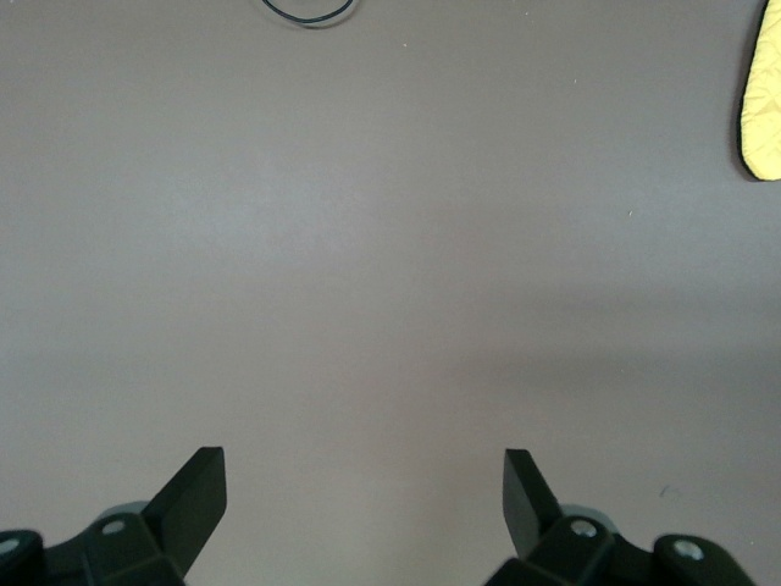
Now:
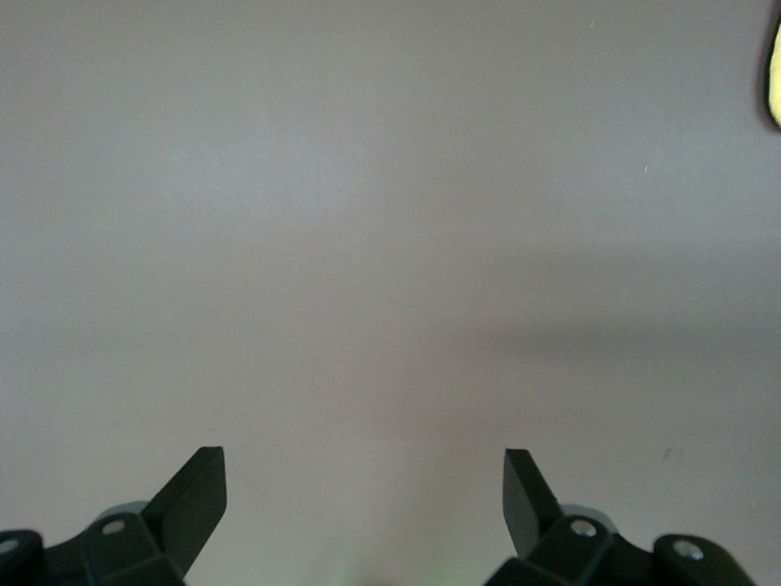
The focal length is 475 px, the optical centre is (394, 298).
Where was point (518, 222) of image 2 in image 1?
[510, 264]
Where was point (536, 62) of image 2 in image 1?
[524, 115]
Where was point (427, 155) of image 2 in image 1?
[423, 200]
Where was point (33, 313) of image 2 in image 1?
[40, 349]
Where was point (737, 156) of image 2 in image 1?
[716, 202]
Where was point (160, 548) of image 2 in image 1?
on the gripper
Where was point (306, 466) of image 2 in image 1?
[304, 504]
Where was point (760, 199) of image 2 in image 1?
[740, 242]
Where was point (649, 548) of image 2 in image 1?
on the gripper
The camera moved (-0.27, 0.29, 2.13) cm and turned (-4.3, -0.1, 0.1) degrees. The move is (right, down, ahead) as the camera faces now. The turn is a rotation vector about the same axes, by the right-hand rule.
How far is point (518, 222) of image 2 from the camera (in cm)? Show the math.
In image 1: (510, 264)
Lens distortion: small
Without the rotation = (510, 264) rotated by (4.3, 0.1, -0.1) degrees = (512, 228)
Shift in x = 512 - 518 = -6 px, too small to triangulate
Estimated depth ≈ 59.1 cm
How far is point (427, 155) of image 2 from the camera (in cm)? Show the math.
In image 1: (423, 200)
Lens distortion: small
Without the rotation = (423, 200) rotated by (4.3, 0.1, -0.1) degrees = (424, 162)
Shift in y = 162 - 155 = 7 px, too small to triangulate
Estimated depth ≈ 58.3 cm
